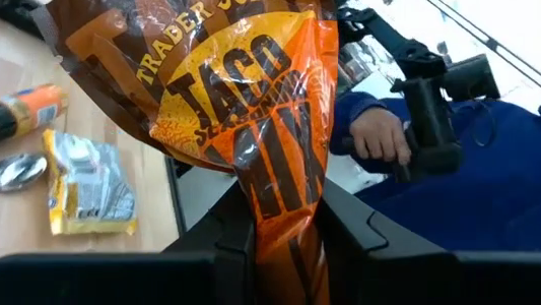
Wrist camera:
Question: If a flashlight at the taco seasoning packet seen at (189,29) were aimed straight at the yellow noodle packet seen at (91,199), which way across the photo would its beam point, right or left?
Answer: Left

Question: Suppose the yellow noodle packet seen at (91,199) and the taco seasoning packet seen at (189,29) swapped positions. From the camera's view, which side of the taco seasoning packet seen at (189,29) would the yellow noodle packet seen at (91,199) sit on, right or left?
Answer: Right

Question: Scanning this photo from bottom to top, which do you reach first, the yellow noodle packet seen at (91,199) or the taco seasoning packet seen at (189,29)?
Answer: The yellow noodle packet

